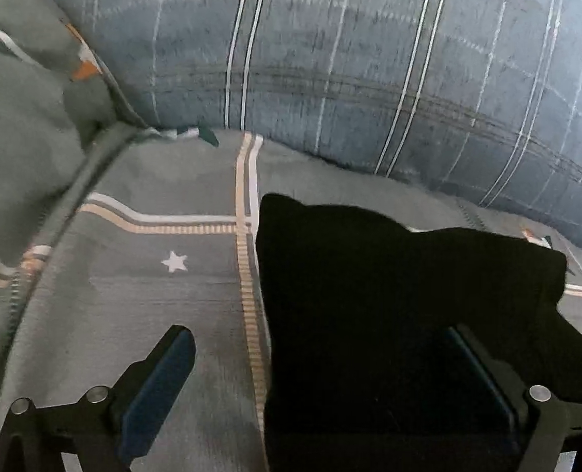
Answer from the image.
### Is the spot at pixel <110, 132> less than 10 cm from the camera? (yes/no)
No

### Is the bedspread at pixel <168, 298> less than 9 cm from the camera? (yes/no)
No

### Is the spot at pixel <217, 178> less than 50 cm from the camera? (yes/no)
Yes

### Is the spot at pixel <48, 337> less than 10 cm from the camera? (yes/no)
No

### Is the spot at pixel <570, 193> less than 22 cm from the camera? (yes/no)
No

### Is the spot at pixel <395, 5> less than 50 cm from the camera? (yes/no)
Yes

